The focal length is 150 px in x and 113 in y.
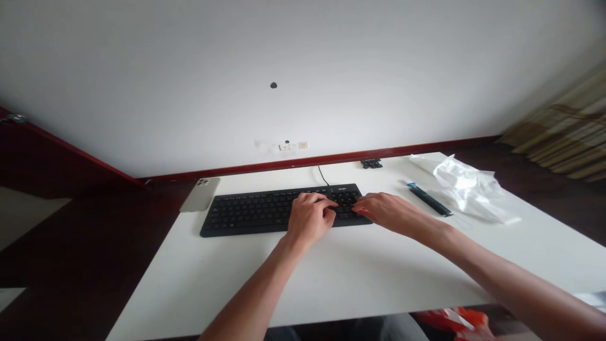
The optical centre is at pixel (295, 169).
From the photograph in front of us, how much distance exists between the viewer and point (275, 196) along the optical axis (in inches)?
16.70

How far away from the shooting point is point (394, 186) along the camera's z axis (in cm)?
42.5

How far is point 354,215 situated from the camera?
0.35 meters

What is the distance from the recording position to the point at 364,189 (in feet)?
1.38

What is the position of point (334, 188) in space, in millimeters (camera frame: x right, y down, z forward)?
(114, 73, 427)

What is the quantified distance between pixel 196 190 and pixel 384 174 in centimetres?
62.1

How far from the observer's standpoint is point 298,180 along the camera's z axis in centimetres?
48.3

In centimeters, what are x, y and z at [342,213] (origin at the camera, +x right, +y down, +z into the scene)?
(11.8, 14.2, 36.1)

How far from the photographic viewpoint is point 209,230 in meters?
0.36

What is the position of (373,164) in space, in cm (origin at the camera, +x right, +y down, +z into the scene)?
(27.5, -2.6, 51.3)

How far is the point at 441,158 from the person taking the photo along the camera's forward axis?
0.49 m

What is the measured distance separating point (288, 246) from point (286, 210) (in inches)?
4.83

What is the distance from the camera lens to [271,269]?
24.2cm

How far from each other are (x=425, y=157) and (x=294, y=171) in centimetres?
45.7

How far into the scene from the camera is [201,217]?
41.0 centimetres

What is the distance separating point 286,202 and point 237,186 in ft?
0.63

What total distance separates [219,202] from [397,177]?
54.8 cm

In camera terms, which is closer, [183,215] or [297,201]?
[297,201]

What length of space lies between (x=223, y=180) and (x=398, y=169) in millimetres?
600
